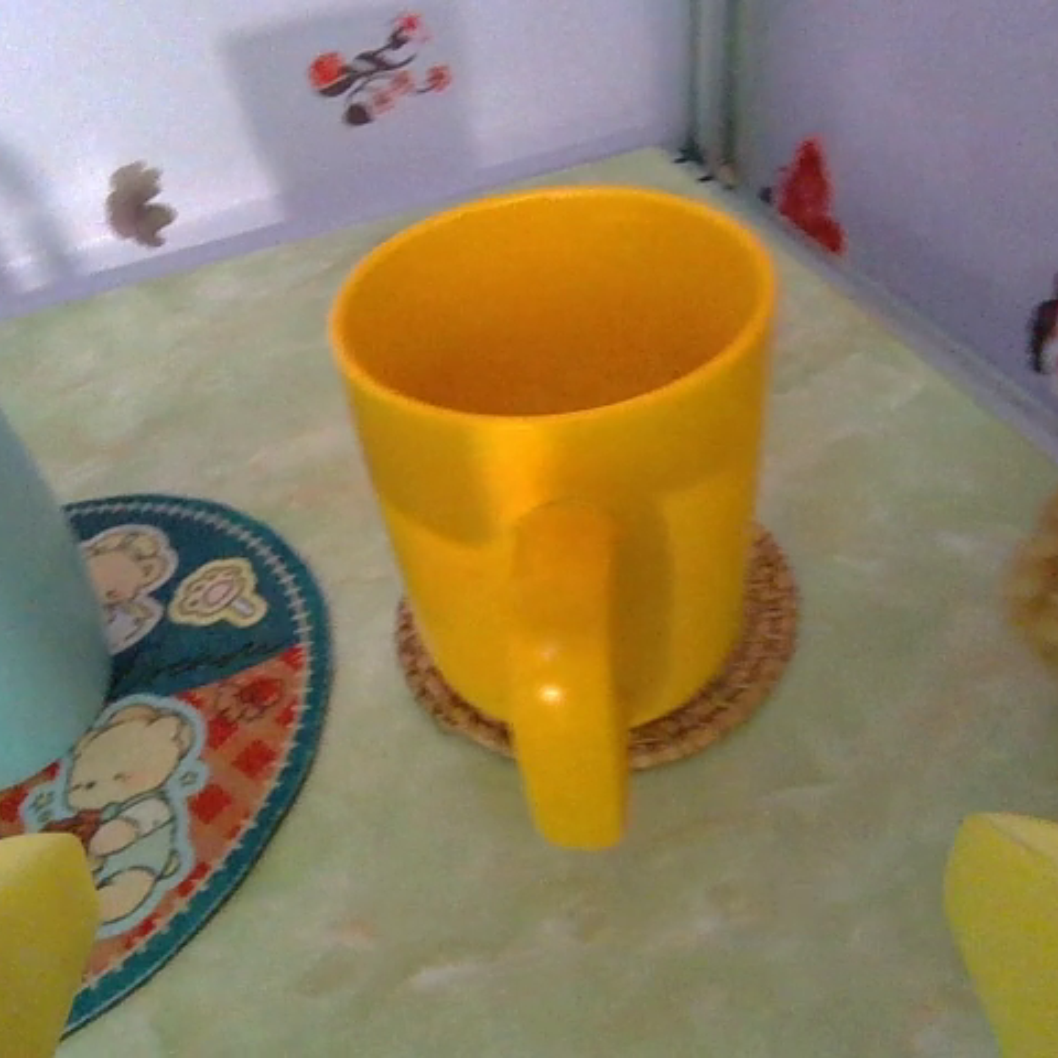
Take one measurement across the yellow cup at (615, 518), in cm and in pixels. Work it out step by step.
Actual size ≈ 7.1 cm
Edge pixels: (381, 499), (750, 529)
Size in the image = sqrt((750 - 381)^2 + (529 - 499)^2) = 370 px
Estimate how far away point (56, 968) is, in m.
0.088
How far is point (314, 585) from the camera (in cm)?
25.5
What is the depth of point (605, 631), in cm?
12.4
